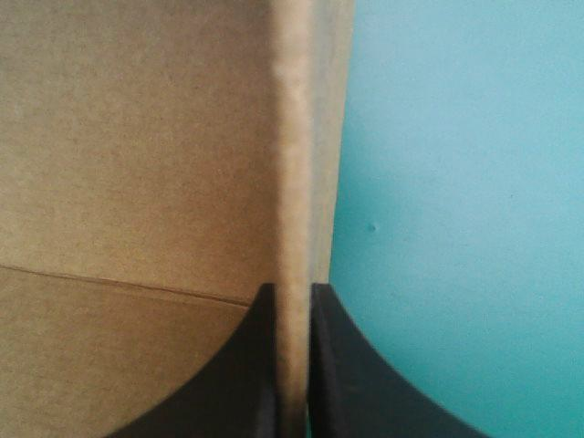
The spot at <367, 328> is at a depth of 0.235 m.
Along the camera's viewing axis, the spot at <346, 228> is 0.230 m out.
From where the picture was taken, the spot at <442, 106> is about 0.221 m away.
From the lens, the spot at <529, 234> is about 0.222 m away.
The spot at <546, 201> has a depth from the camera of 0.221 m.
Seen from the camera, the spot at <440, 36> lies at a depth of 0.219 m.
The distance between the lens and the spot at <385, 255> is 0.229 m.
